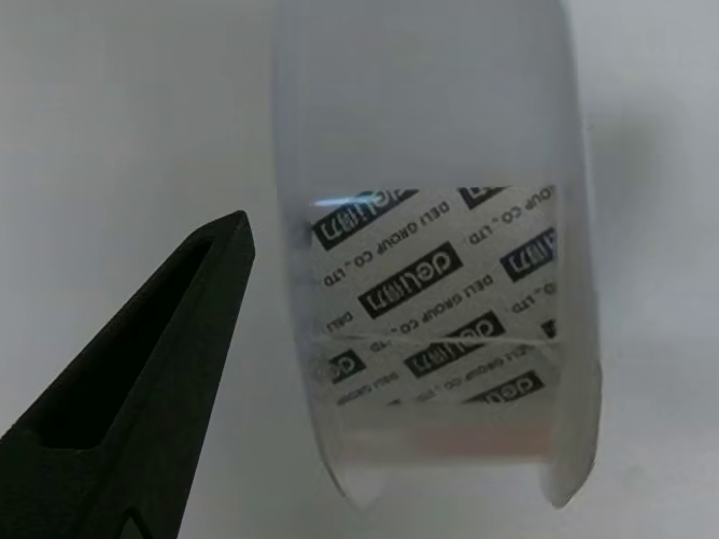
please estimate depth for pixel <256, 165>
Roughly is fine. 8 in
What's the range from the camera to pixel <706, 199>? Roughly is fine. 7 in
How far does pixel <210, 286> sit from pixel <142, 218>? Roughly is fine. 4 in
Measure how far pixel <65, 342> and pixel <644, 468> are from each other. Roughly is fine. 7 in
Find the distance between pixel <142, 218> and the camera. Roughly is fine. 8 in
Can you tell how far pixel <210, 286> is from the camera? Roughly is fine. 4 in
